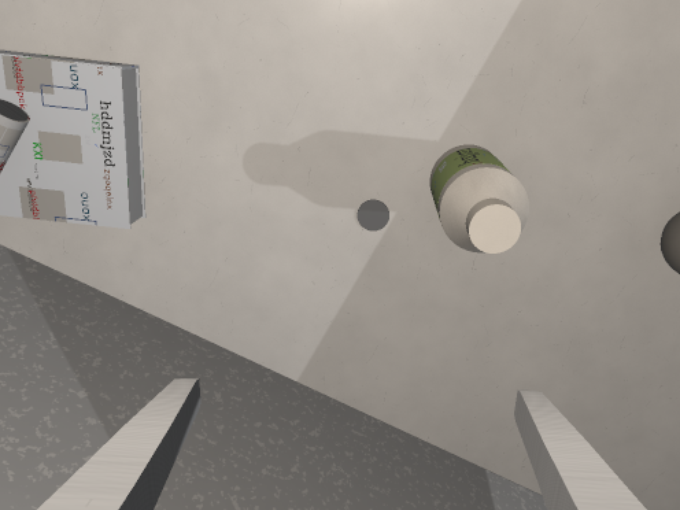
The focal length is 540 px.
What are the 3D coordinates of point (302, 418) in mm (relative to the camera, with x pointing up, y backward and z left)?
(-267, -890, 61)

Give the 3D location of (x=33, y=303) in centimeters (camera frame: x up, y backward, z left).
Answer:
(-7.2, -83.1, 45.4)

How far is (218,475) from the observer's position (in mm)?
722

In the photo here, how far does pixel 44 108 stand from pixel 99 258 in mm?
128

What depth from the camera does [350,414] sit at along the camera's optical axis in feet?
3.143

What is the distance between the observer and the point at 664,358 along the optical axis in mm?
456

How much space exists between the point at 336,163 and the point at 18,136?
0.221 m

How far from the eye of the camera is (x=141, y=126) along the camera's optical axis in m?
0.417

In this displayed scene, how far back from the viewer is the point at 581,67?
37.5cm

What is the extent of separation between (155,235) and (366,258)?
0.173m

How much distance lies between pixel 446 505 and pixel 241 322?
0.590 m

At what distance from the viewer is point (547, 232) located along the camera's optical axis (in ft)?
1.384

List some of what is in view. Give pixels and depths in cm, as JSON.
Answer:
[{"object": "coin", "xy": [373, 215], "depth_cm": 42.6}, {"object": "book", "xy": [58, 143], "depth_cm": 39.7}, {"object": "bottle", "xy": [479, 200], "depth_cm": 31.5}]

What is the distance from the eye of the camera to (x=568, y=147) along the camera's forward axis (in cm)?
39.6

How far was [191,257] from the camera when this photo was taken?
1.490 ft
